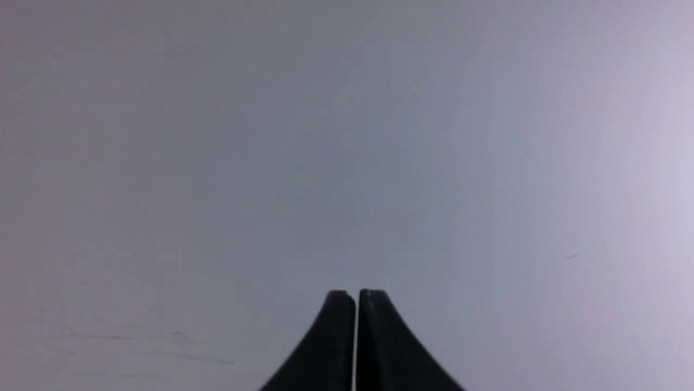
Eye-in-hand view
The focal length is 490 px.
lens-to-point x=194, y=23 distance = 0.281 meters.
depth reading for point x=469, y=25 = 0.290 meters.
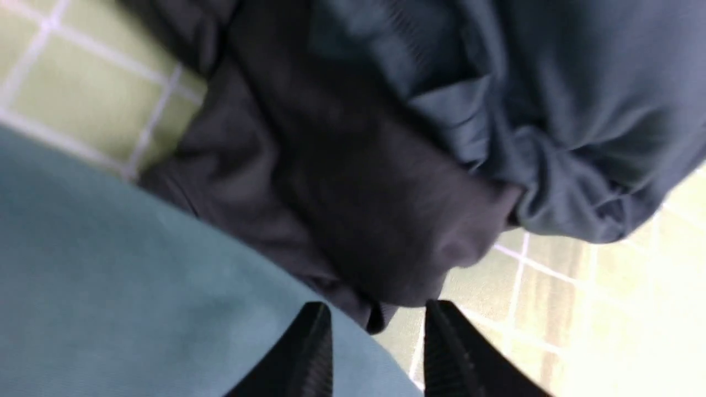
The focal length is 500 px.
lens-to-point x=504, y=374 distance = 0.082 meters.
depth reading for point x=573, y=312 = 0.270 meters.
